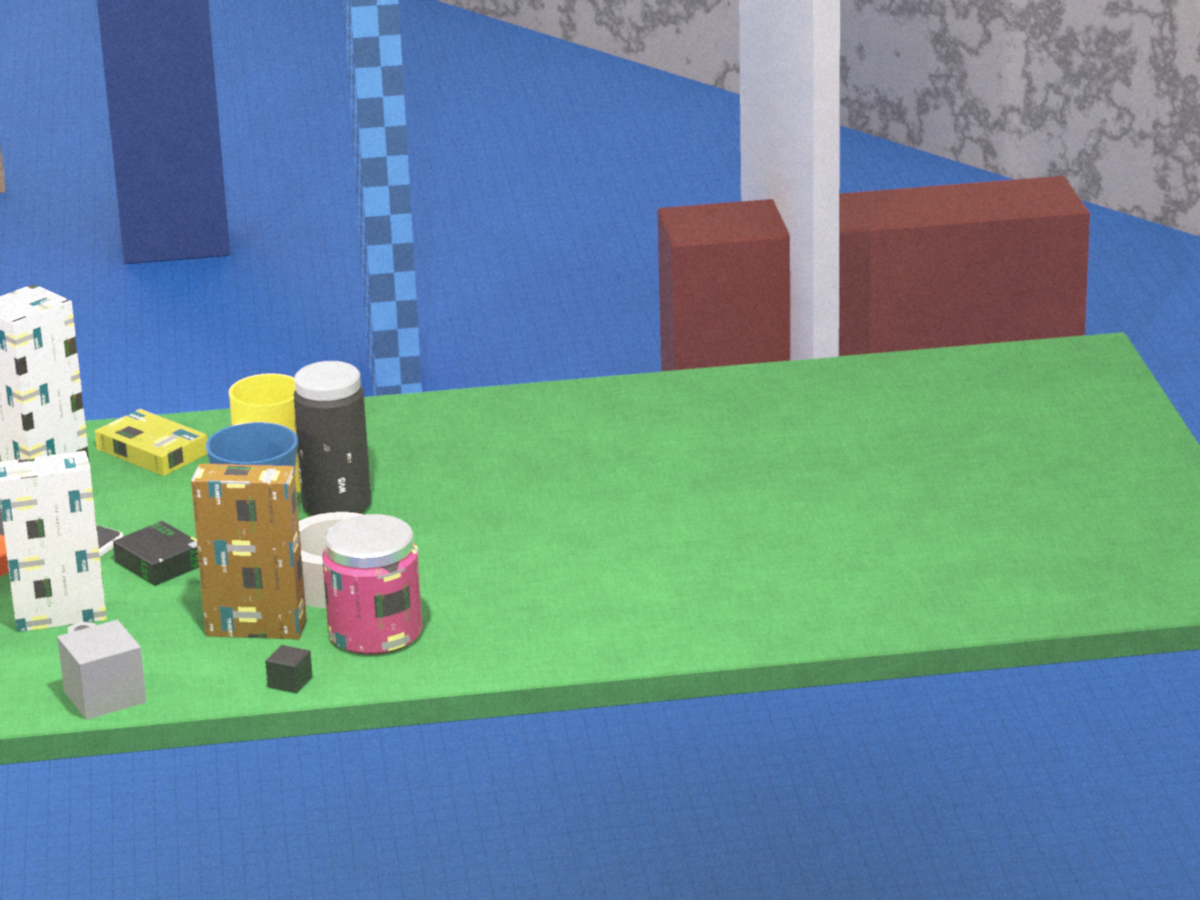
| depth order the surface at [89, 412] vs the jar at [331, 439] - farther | surface at [89, 412] |
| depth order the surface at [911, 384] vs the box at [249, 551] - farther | surface at [911, 384] |
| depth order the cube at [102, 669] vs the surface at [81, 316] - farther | surface at [81, 316] |
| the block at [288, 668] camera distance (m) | 2.97 |
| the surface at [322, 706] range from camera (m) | 2.96 |
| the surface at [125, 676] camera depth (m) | 2.96 |
